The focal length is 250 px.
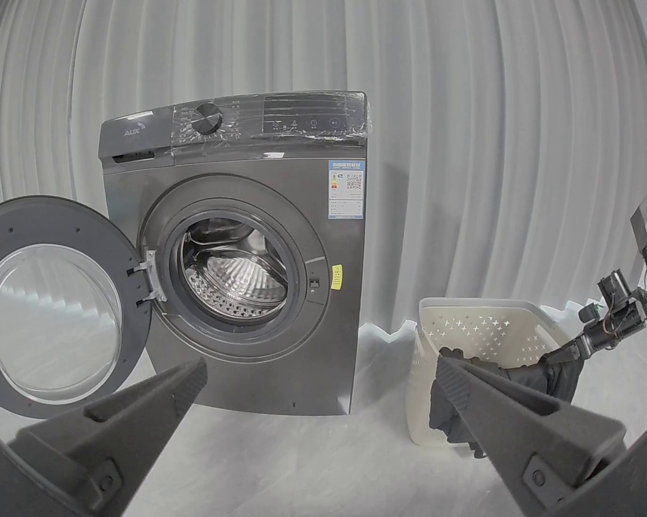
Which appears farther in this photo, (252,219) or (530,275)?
(530,275)

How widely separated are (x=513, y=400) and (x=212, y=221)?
23.00 inches

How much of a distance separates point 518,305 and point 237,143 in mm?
854

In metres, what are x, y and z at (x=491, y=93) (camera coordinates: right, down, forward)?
(0.665, -0.627, 0.717)

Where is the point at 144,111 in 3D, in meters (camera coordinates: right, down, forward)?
(-0.373, -0.301, 0.383)

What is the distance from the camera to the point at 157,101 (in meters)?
0.739

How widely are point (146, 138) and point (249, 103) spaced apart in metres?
0.231

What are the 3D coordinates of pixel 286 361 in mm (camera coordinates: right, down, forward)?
(-90, 258, 589)

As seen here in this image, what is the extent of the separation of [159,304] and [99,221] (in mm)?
258

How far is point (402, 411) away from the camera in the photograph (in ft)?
2.279

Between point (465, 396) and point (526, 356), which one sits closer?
point (465, 396)

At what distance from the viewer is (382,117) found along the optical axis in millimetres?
806

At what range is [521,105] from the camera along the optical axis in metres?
0.726

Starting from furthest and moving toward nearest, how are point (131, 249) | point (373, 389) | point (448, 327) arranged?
point (373, 389) > point (448, 327) > point (131, 249)

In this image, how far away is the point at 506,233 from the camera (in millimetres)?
950

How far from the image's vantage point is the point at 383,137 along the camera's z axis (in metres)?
0.831

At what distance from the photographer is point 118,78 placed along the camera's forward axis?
653 millimetres

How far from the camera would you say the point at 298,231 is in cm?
47.9

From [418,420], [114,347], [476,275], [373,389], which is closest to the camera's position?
[114,347]

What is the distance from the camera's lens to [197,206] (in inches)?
18.16

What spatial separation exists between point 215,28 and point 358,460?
1554 millimetres

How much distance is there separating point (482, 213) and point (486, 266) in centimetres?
22.8

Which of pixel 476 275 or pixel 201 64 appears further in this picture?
pixel 476 275
